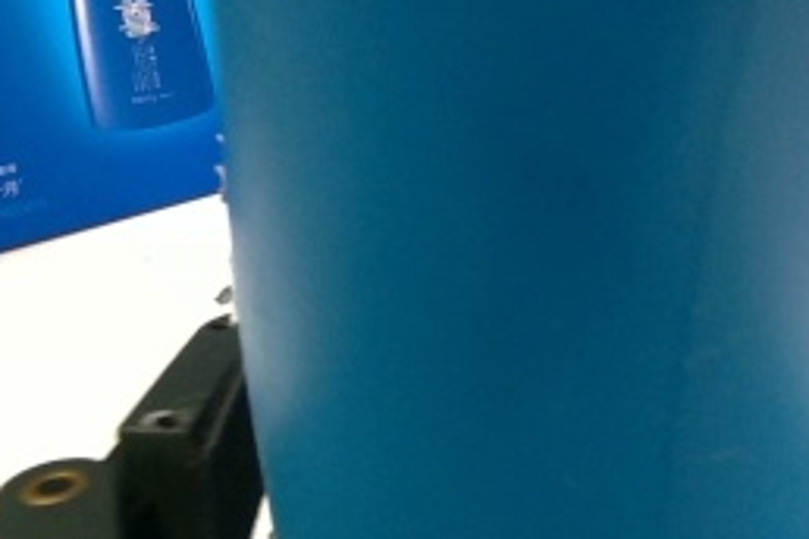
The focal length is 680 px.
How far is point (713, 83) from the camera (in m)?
0.040
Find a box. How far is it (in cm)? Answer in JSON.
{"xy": [10, 57], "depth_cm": 30.4}
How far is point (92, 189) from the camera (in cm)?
34.6
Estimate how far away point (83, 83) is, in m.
0.327
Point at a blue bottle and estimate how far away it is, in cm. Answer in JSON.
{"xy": [139, 42], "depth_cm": 33.6}
